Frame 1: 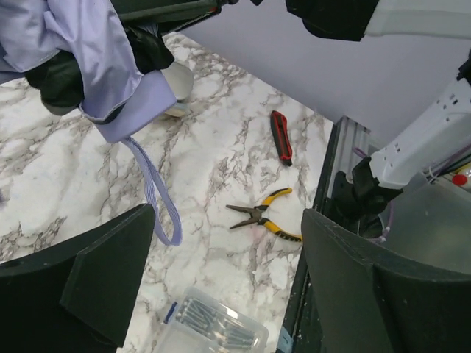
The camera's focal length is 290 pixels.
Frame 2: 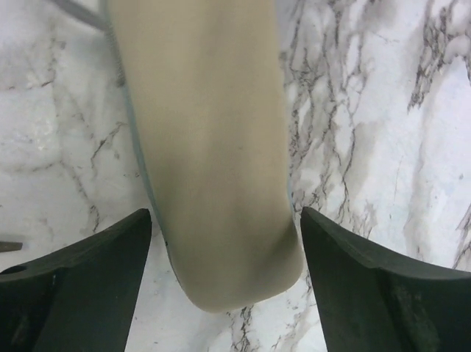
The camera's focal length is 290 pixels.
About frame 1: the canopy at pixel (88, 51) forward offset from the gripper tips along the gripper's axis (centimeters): 4
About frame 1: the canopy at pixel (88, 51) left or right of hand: left
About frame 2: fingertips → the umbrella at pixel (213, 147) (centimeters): 4
